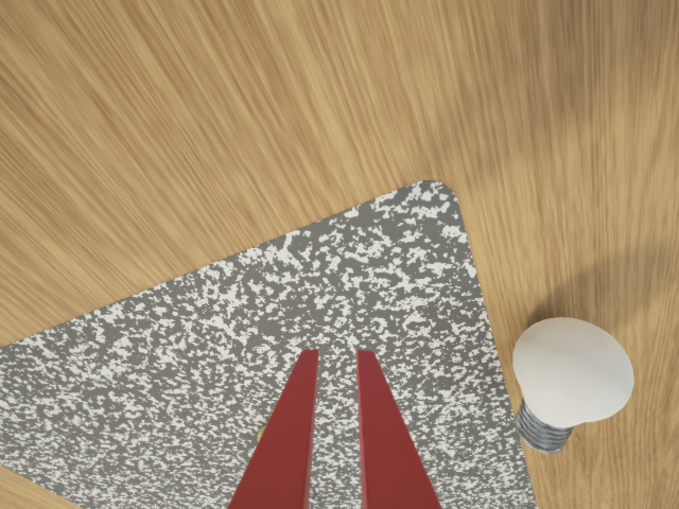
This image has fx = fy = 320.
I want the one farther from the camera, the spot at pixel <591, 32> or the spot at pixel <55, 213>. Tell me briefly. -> I'd go with the spot at pixel <55, 213>.
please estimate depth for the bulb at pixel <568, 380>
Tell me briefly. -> About 0.139 meters.
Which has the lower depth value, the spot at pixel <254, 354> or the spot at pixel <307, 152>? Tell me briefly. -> The spot at pixel <307, 152> sits closer.
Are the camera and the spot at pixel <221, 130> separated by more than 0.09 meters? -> Yes
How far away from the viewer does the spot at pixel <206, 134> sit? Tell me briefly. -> Around 0.125 meters.
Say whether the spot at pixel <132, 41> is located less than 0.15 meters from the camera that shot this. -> Yes
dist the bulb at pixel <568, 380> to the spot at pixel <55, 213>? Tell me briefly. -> Around 0.234 meters.
